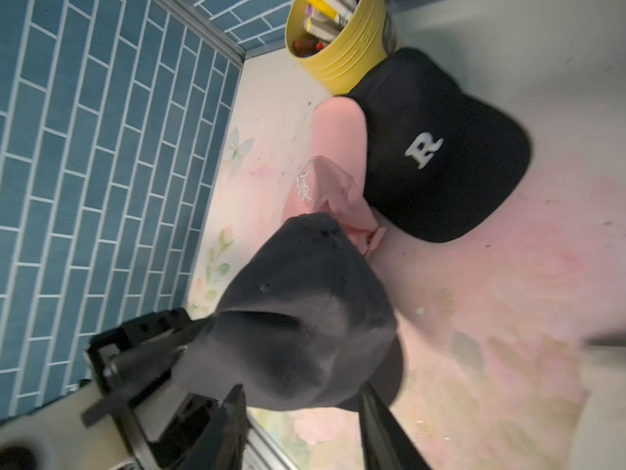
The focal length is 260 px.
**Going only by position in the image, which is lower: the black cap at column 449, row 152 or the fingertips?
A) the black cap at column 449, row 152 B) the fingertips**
B

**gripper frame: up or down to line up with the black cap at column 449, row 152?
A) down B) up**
B

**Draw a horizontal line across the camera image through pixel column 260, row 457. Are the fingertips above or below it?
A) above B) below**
A

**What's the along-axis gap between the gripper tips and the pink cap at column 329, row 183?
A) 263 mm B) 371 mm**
A

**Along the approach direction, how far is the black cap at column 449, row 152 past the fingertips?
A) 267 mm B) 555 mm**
A

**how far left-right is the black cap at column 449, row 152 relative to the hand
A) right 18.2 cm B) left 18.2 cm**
A

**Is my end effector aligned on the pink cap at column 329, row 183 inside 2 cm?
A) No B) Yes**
A

